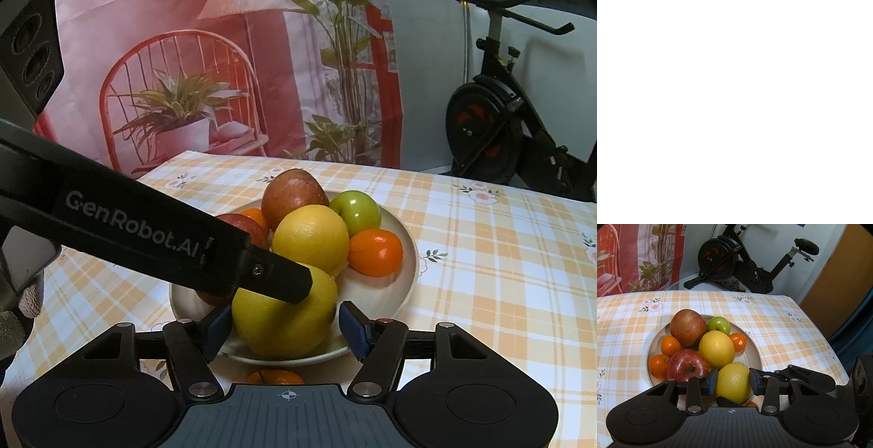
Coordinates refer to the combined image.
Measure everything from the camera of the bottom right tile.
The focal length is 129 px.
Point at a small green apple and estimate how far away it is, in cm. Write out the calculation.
Position in the image: (718, 327)
Endpoints: (707, 322), (730, 327)
Size in the image = sqrt((730 - 707)**2 + (327 - 322)**2) = 24 px
Physical size ~ 4.3 cm
Distance = focal length * physical size / size in the image = 129 * 4.3 / 24 = 23.1 cm
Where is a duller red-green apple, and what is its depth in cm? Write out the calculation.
Position in the image: (688, 327)
Endpoints: (678, 341), (697, 312)
Size in the image = sqrt((697 - 678)**2 + (341 - 312)**2) = 35 px
Physical size ~ 5.7 cm
Distance = focal length * physical size / size in the image = 129 * 5.7 / 35 = 21.0 cm
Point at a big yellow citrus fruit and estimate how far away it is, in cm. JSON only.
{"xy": [733, 382], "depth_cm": 15.6}
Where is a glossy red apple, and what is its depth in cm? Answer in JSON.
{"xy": [688, 365], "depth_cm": 14.8}
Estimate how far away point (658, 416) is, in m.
0.048
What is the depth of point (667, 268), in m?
0.660
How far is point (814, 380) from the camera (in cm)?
14.9
